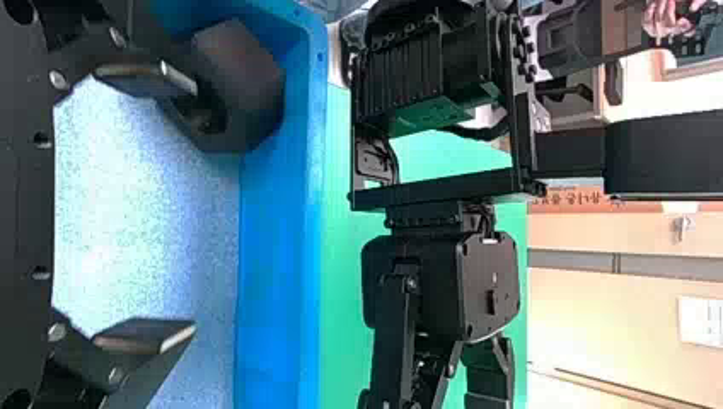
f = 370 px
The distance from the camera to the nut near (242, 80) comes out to 27cm.
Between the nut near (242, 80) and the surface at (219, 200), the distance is 11cm.
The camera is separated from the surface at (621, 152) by 13cm.
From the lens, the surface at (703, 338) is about 175cm away.
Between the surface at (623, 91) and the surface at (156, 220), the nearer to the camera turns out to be the surface at (156, 220).
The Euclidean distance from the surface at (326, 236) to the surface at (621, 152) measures 33cm.
